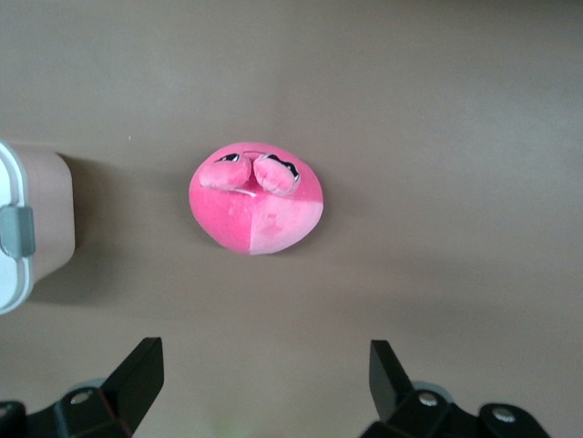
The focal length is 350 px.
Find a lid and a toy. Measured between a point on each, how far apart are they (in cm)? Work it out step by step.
Lid: at (16, 225), depth ≈ 41.9 cm
Toy: at (256, 196), depth ≈ 42.6 cm
Difference across the image ≈ 28.9 cm
Depth difference = 42.6 - 41.9 = 0.7 cm
Distance = √(difference across the image² + depth difference²) = √(28.9² + 0.7²) = 28.9 cm
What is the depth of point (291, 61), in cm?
53.3
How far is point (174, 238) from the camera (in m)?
0.586
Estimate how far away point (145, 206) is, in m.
0.577
